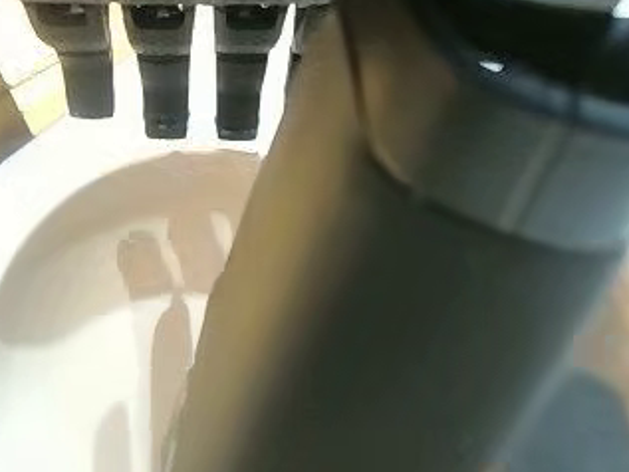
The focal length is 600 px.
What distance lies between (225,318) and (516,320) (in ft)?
0.105

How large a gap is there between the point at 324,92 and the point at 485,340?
0.027m

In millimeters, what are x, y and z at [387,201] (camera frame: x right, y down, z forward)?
(6, -3, 54)

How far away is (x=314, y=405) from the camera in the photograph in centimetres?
6.6

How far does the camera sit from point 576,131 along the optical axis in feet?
0.161

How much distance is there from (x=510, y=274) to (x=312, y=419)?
0.026 m

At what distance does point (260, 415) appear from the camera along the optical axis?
70 millimetres

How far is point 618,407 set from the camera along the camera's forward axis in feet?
0.587

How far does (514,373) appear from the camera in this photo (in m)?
0.063

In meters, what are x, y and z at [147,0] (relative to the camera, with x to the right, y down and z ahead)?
(-0.023, -0.032, 0.079)

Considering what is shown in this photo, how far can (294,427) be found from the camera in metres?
0.069

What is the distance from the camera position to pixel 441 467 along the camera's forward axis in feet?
0.231

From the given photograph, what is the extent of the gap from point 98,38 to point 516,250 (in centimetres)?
10.1

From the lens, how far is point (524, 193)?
0.052 m

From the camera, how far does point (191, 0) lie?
0.261ft

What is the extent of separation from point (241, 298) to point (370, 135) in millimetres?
27

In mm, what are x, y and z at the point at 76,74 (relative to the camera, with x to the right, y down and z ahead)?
(-55, -37, 131)
